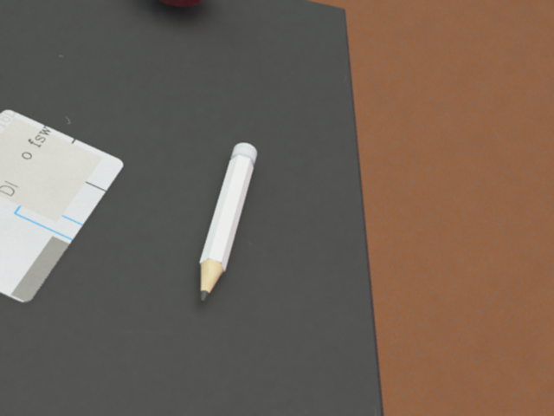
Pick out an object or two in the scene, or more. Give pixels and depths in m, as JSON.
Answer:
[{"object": "card", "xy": [43, 198], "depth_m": 0.466}]

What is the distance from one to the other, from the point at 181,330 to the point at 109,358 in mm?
30

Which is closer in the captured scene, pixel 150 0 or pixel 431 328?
pixel 150 0

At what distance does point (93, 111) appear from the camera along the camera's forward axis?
20.02 inches

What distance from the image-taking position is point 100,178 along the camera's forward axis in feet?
1.580

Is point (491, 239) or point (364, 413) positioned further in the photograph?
point (491, 239)

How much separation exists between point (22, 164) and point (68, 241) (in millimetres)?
42

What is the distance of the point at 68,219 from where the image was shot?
0.462 metres

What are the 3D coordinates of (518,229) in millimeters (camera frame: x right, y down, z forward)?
(342, 30, 1713)

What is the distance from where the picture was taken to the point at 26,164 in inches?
18.73

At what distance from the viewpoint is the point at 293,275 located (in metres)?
0.476

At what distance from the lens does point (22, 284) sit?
435 millimetres

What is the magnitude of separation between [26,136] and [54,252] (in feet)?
0.201

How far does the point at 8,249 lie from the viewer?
444 millimetres

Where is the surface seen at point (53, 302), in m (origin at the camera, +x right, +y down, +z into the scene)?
(-0.080, 0.034, 0.434)

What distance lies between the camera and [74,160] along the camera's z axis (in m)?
0.484

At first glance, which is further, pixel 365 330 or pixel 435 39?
pixel 435 39

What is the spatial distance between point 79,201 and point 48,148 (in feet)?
0.098
